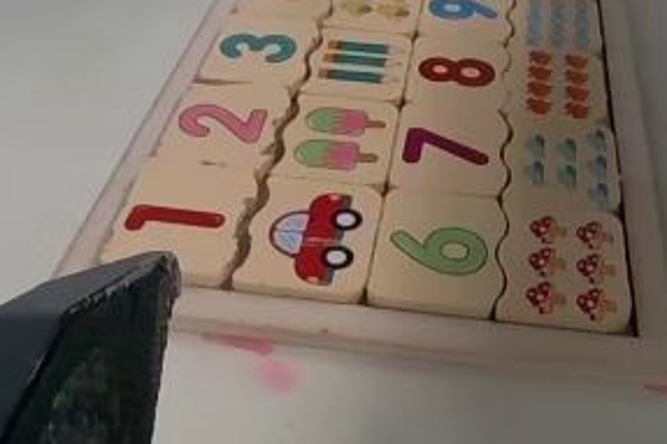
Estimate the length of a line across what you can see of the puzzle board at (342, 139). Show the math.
Real span ≈ 13.0 cm
Opposite edges: (148, 120), (650, 169)
Apparent span = sqrt((650 - 148)^2 + (169 - 120)^2) = 504 px
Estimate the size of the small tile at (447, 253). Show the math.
Real span ≈ 2.7 cm
Opposite edges: (377, 246), (497, 259)
Apparent span = sqrt((497 - 377)^2 + (259 - 246)^2) = 121 px
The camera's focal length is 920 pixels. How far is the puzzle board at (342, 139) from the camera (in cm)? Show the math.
Depth = focal length * real span / apparent span = 920 * 13.0 / 504 = 23.7 cm
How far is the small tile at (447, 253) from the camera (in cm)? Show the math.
Depth = focal length * real span / apparent span = 920 * 2.7 / 121 = 20.5 cm
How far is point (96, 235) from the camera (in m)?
0.203
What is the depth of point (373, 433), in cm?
16.9
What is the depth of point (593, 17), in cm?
29.3
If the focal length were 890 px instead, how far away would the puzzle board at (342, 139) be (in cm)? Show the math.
Depth = focal length * real span / apparent span = 890 * 13.0 / 504 = 23.0 cm
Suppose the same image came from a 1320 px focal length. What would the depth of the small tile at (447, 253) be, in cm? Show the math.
Depth = focal length * real span / apparent span = 1320 * 2.7 / 121 = 29.5 cm
